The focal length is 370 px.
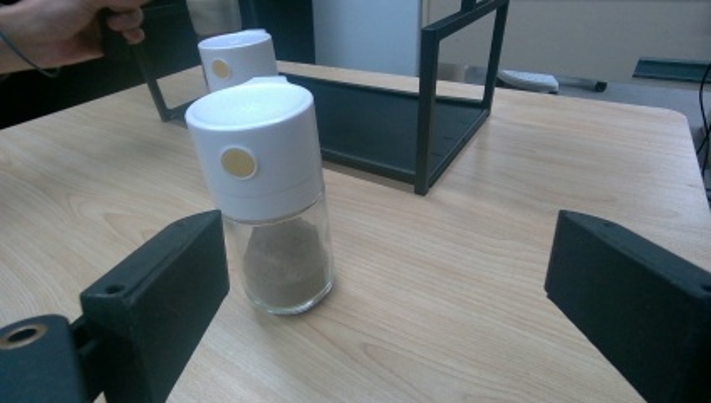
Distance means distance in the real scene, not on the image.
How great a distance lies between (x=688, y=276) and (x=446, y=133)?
13.67 inches

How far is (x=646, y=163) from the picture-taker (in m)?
0.339

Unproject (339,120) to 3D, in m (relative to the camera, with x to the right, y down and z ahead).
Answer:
(-0.019, -0.102, 0.455)

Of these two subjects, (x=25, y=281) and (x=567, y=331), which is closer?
(x=567, y=331)

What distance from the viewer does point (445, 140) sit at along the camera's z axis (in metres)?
0.386

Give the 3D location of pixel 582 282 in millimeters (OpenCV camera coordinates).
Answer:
(53, 19, 85)

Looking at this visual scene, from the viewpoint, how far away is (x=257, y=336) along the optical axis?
8.49 inches

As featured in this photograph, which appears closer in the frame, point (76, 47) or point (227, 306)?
point (227, 306)

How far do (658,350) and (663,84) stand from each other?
1.659 metres

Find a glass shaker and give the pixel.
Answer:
[262, 188]

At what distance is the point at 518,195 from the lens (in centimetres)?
31.0

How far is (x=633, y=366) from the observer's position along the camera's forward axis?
73mm

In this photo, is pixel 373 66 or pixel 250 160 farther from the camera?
pixel 373 66

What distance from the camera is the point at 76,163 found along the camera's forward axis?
436 millimetres

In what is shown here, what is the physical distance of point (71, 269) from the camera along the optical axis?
27.9cm

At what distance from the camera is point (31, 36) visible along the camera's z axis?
1.104 feet

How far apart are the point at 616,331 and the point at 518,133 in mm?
368

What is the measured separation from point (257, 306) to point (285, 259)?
4.9 centimetres
